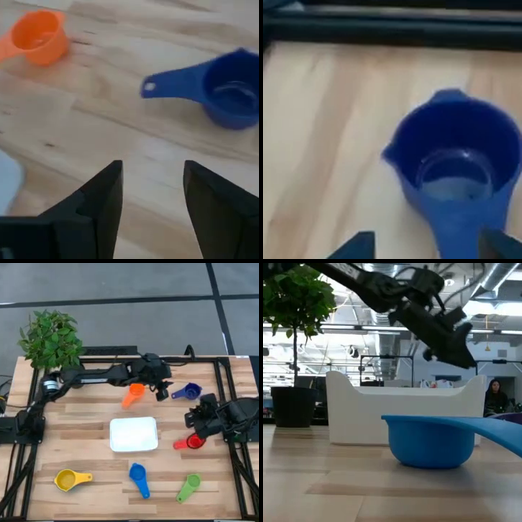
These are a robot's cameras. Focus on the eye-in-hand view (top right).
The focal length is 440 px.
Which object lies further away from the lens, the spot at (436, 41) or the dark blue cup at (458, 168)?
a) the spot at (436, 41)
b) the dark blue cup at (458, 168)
a
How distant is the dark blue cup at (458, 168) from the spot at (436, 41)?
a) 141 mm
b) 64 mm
a
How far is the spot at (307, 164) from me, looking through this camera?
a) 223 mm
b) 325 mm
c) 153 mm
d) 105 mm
b
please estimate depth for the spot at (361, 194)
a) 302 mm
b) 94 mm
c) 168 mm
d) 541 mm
a
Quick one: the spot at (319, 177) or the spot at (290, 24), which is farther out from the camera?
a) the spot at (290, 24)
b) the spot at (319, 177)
a
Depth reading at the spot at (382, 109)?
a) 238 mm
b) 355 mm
b
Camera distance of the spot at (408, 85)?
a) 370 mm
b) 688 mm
a
